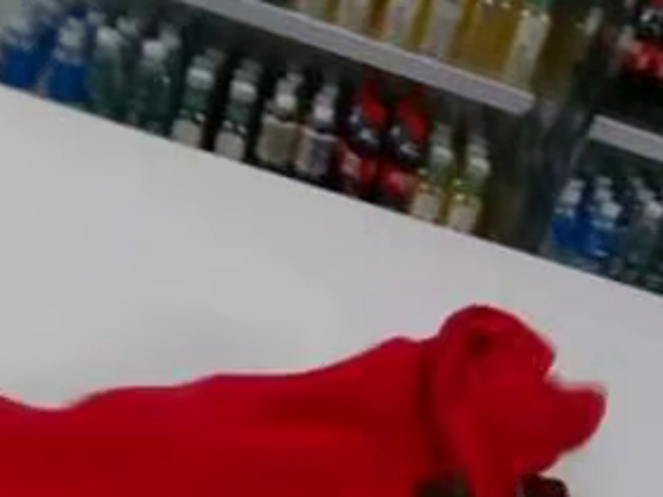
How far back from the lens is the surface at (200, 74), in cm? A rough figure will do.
138
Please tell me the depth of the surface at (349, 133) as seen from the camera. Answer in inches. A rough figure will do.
55
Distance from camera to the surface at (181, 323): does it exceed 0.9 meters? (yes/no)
No.
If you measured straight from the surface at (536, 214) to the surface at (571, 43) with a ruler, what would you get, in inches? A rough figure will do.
11
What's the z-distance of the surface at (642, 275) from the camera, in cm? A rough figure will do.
145
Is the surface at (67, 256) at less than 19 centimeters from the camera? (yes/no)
No.
